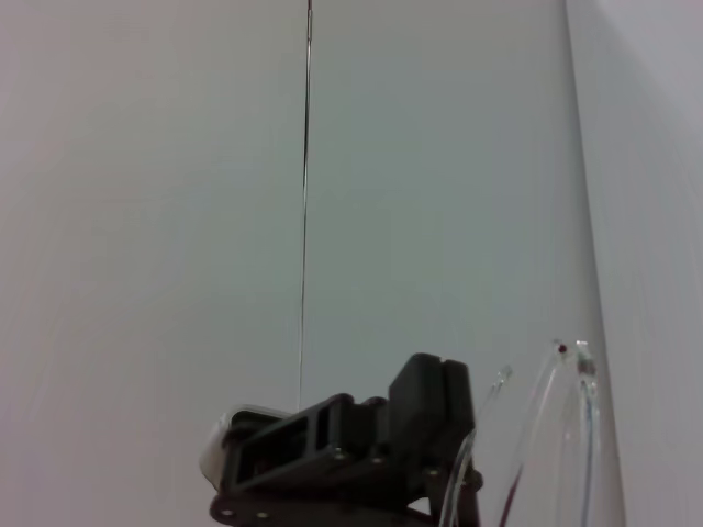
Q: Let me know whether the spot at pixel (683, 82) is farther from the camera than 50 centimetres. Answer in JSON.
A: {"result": true}
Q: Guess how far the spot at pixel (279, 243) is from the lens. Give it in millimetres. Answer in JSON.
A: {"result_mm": 740}
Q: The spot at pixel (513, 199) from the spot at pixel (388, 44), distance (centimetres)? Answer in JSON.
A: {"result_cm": 24}
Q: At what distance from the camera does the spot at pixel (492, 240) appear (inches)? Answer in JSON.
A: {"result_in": 31}
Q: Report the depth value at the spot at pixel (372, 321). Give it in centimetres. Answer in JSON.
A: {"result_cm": 74}
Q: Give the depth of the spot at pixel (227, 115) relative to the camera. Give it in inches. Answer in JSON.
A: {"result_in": 30}
